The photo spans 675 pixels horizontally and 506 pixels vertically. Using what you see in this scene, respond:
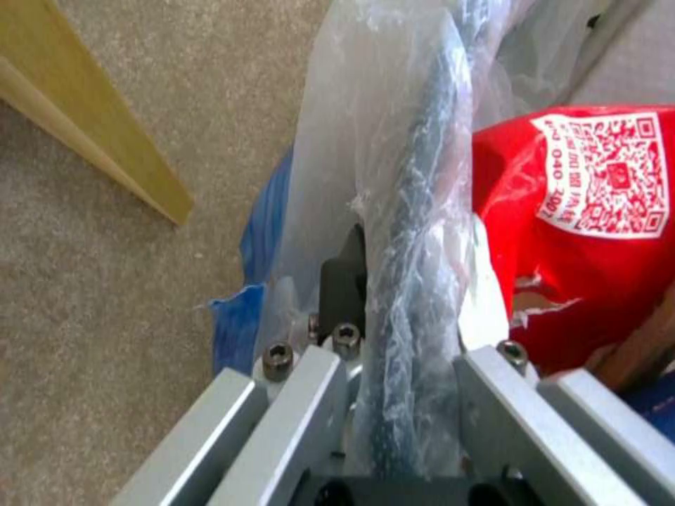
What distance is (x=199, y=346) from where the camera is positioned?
0.34 metres

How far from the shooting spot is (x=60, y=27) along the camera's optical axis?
0.13 m

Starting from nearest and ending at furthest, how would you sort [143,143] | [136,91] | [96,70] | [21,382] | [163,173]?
[96,70] → [143,143] → [163,173] → [21,382] → [136,91]

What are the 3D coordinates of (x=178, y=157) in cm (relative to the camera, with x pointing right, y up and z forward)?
(-16.7, 7.4, 35.8)

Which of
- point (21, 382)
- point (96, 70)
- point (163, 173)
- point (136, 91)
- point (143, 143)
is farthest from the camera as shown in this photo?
point (136, 91)

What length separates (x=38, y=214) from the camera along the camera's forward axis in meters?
0.33

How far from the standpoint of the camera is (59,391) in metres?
0.31

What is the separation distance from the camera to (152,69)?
14.27 inches

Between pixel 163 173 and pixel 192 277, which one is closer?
pixel 163 173

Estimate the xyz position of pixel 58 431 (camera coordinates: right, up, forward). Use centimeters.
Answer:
(-25.7, -12.4, 30.9)

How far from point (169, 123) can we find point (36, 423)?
24.5 centimetres

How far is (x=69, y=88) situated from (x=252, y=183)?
0.22 m

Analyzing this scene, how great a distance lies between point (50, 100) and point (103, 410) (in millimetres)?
256

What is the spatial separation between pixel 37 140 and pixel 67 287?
11.5 cm

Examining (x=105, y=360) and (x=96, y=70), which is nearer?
(x=96, y=70)

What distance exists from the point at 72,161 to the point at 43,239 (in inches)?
2.47

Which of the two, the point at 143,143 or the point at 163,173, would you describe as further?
the point at 163,173

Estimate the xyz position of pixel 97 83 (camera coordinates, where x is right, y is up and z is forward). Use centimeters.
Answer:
(-11.5, 6.0, 16.2)

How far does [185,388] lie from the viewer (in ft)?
1.09

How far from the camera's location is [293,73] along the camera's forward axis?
1.267 feet

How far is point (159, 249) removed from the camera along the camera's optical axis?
1.126 feet

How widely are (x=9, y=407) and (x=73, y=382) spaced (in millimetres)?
52

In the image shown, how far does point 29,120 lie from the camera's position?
33.5 centimetres
